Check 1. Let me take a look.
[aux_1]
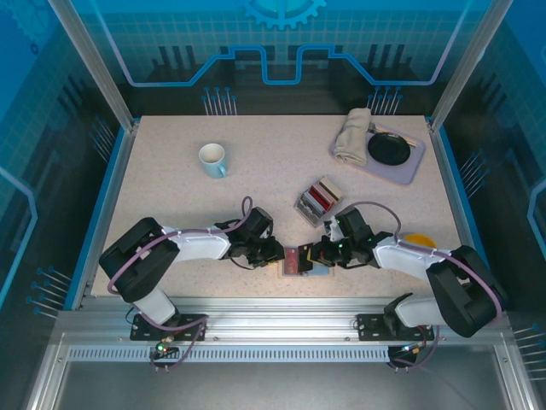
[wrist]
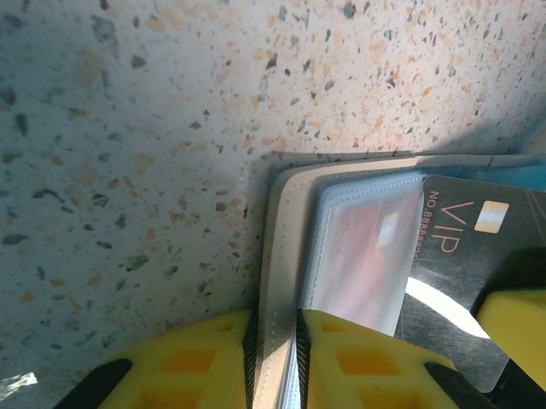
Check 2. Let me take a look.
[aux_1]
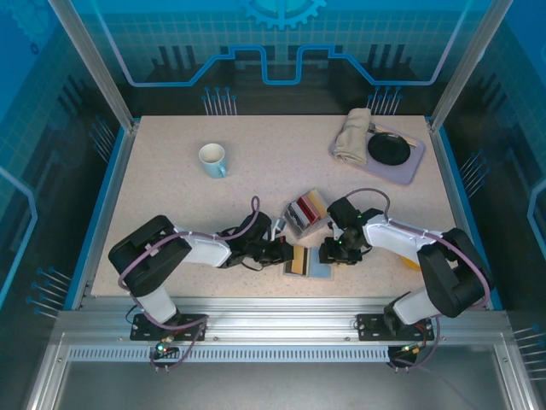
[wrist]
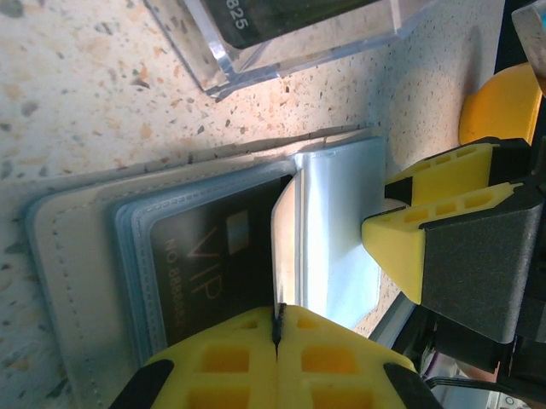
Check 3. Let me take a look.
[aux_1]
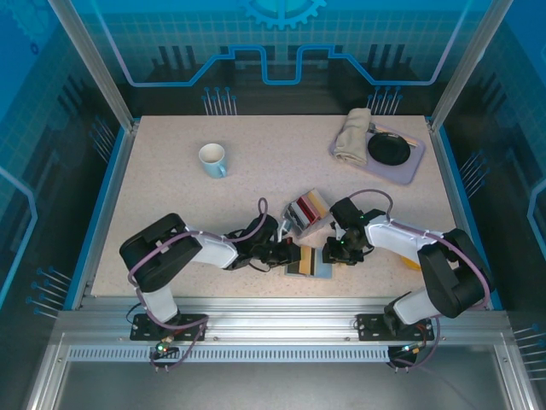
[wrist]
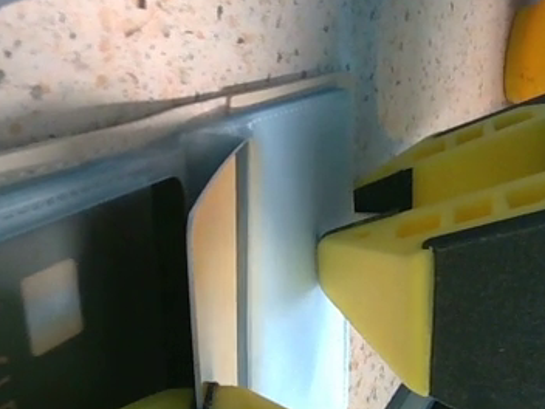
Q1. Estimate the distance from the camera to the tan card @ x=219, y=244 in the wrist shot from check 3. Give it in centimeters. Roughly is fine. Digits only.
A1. 12

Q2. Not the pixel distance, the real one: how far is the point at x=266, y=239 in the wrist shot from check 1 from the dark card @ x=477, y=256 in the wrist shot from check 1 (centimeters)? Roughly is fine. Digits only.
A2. 8

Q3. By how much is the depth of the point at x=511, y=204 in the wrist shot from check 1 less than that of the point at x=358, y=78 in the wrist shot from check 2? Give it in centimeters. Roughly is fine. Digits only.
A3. 5

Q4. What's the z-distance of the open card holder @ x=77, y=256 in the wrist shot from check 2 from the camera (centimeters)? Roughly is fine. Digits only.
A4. 7

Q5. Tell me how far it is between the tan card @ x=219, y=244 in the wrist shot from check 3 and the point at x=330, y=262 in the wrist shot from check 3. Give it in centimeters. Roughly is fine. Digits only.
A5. 4

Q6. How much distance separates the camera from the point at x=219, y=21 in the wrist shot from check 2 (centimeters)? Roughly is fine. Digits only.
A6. 8

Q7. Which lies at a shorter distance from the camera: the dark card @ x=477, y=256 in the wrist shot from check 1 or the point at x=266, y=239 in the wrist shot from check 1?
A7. point at x=266, y=239 in the wrist shot from check 1

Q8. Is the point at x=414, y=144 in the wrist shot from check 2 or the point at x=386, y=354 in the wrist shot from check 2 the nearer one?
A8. point at x=386, y=354 in the wrist shot from check 2

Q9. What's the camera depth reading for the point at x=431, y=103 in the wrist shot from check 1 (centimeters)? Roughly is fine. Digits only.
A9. 10

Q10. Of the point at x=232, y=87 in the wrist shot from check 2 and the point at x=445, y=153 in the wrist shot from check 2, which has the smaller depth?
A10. point at x=232, y=87 in the wrist shot from check 2

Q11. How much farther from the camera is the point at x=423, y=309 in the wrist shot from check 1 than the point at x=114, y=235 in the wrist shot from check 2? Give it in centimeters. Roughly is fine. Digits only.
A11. 5

